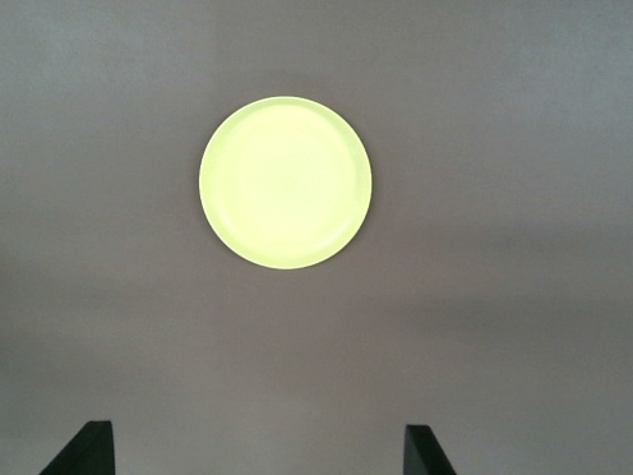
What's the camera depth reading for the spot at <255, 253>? It's 55.3 centimeters away.
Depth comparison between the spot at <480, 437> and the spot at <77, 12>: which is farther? Farther: the spot at <480, 437>
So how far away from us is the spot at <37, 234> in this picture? Roughly 55.1 centimeters from the viewpoint.
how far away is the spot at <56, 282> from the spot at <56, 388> My estimate is 14.2 centimeters.
